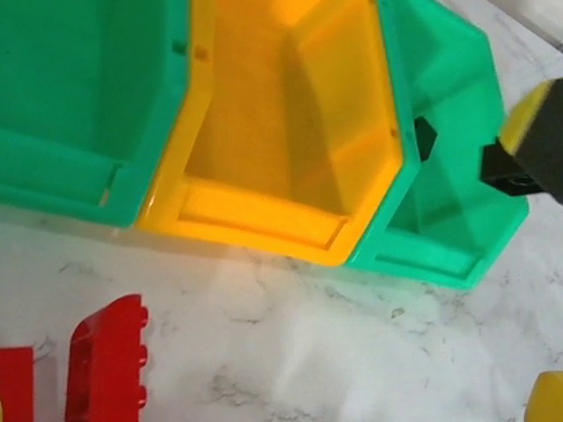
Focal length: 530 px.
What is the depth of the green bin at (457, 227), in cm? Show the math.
True size: about 18.3 cm
Edge pixels: (434, 281), (456, 15)
Apparent size = sqrt((456 - 434)^2 + (281 - 15)^2) = 267 px
Depth = focal length * true size / apparent size = 530 * 18.3 / 267 = 36.3 cm
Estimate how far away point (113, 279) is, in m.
0.243
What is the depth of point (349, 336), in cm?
31.8
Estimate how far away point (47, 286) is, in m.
0.225
